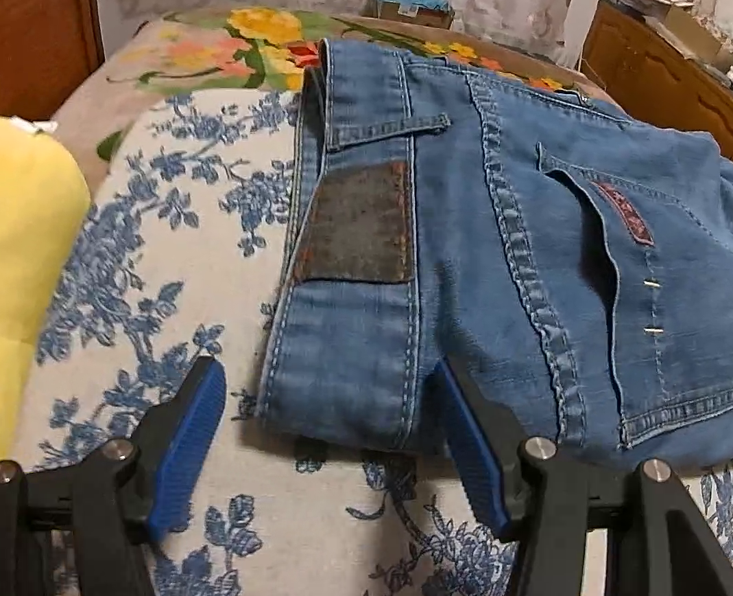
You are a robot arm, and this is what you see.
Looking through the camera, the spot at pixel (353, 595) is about 10 cm away.
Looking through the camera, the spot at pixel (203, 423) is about 9 cm away.
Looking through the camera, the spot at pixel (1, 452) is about 22 cm away.
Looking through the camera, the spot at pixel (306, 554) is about 10 cm away.
